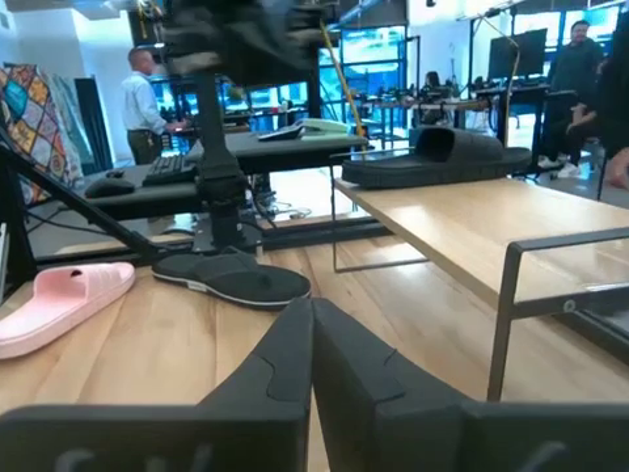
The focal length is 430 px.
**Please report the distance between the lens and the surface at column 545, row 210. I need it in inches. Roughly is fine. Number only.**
16

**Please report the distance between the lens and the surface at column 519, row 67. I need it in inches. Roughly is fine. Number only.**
148

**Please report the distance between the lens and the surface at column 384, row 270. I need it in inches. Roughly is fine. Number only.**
26

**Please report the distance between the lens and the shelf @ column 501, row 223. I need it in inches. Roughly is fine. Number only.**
15

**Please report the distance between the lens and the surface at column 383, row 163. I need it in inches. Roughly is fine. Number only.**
21

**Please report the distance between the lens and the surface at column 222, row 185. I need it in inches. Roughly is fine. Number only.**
28

